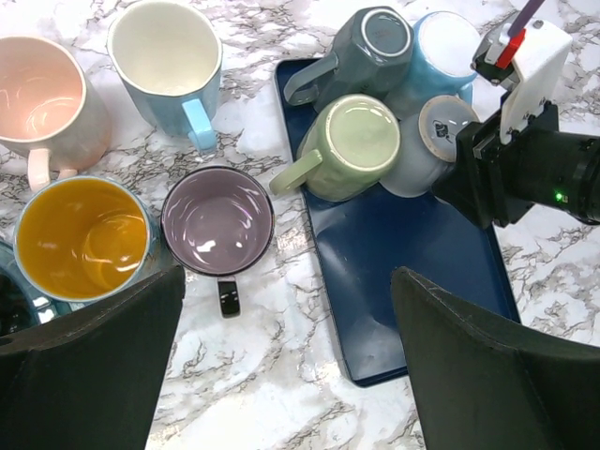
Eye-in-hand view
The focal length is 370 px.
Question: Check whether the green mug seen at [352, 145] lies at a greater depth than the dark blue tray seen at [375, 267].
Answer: No

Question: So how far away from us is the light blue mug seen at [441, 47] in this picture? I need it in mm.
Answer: 360 mm

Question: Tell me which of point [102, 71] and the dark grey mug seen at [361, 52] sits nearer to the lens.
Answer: The dark grey mug seen at [361, 52]

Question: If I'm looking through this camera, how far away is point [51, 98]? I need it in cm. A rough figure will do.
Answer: 35 cm

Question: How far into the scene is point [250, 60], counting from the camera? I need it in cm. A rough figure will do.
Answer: 41 cm

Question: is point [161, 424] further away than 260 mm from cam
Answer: Yes

